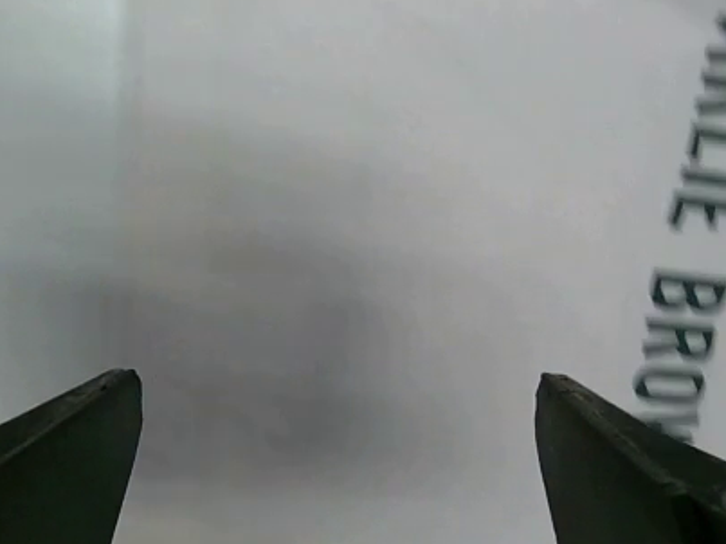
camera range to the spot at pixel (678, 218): 245 millimetres
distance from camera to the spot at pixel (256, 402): 243 millimetres
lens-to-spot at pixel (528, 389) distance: 254 millimetres
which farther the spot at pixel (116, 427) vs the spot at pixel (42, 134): the spot at pixel (42, 134)
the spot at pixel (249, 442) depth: 246 millimetres
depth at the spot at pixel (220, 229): 228 millimetres
